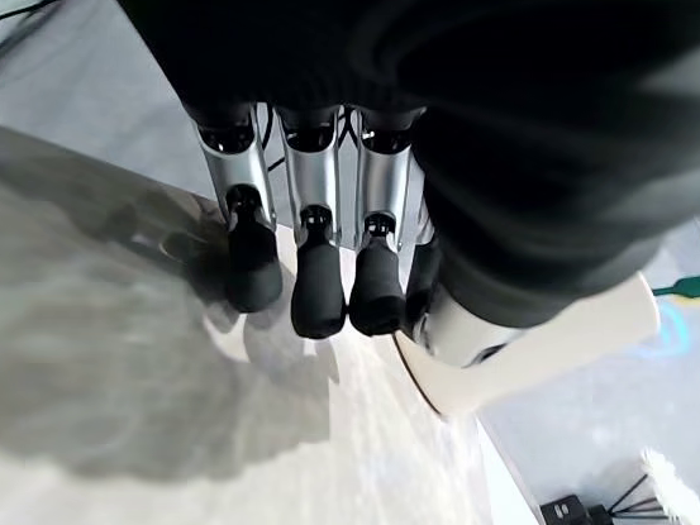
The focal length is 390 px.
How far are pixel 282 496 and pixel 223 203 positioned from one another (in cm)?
9.1

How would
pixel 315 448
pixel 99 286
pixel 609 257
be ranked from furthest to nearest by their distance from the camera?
pixel 315 448, pixel 99 286, pixel 609 257

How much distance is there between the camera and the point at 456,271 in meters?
0.078

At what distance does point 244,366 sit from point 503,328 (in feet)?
0.239

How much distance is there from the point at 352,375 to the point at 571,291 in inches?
4.70

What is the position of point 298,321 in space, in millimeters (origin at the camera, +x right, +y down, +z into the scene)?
(-17, 20, 133)

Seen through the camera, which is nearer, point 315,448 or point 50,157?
point 50,157

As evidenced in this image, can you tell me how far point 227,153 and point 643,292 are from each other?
9.25 inches

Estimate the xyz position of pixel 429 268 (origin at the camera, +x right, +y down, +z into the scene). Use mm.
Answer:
(24, 2, 116)

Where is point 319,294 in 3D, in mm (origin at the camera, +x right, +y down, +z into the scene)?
(-11, 11, 137)

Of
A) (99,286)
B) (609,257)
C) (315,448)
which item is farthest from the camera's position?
(315,448)

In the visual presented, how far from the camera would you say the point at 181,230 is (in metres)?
0.124

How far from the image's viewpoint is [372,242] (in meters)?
0.148

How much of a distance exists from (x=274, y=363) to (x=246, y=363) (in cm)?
1.4

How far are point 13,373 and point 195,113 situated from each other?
0.074 metres

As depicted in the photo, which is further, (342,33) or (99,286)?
(99,286)

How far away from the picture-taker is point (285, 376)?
12.9 centimetres

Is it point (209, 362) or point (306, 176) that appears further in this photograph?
point (306, 176)

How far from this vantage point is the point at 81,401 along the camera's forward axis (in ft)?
0.234

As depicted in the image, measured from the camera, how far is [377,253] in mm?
145

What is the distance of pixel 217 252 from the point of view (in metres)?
0.134

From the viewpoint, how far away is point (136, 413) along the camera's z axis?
3.10 inches

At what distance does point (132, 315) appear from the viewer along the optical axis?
3.63 inches
